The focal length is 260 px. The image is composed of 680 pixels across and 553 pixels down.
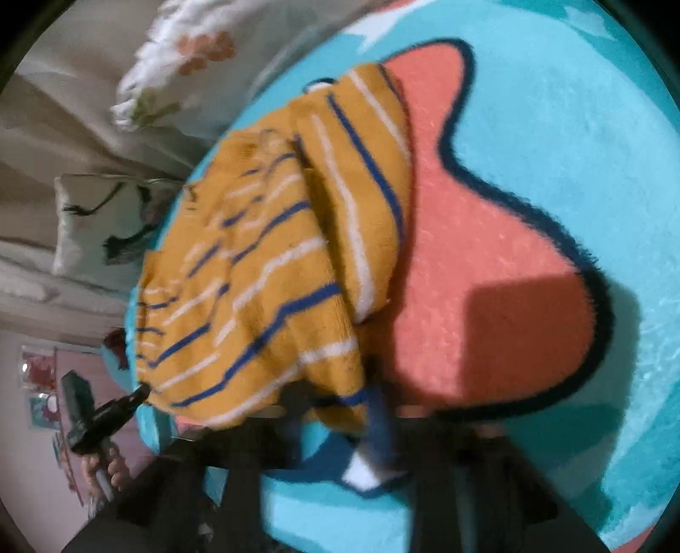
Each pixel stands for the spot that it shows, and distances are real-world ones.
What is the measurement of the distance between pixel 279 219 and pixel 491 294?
0.322 feet

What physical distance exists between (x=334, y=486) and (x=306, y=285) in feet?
0.385

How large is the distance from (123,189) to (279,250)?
466 mm

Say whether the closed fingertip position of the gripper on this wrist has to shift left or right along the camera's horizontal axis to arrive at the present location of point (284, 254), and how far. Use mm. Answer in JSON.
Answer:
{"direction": "left", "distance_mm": 23}

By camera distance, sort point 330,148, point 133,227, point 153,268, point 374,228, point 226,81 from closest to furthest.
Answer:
1. point 374,228
2. point 330,148
3. point 226,81
4. point 153,268
5. point 133,227

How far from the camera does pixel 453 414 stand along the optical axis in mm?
93

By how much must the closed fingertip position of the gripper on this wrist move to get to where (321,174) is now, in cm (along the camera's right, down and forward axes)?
(-0.9, -9.9, 0.1)

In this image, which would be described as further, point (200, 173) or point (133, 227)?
point (133, 227)

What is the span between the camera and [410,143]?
4.88 inches

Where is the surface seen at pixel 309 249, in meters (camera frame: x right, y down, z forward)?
(-0.010, -0.017, 0.103)

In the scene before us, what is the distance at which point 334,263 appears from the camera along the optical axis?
10.9cm

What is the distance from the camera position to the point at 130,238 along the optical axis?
0.429 meters

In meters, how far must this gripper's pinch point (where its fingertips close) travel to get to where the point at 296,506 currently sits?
0.115

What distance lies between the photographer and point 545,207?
3.04 inches

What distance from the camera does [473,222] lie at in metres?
0.099

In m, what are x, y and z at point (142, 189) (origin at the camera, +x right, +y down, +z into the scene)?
(-0.375, -0.198, 0.379)

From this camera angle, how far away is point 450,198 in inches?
4.22

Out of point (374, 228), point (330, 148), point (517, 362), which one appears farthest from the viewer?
point (330, 148)

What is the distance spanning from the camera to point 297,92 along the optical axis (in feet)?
0.705

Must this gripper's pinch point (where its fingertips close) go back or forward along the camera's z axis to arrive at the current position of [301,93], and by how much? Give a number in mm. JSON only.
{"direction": "forward", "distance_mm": 80}

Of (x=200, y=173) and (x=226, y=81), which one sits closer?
(x=226, y=81)

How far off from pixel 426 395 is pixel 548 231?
0.086 meters

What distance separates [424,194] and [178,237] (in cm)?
31.1

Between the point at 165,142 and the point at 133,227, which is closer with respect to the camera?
the point at 165,142

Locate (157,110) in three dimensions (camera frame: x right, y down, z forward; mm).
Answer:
(-253, -258, 239)

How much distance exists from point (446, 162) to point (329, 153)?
6.4cm

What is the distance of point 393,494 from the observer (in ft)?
0.326
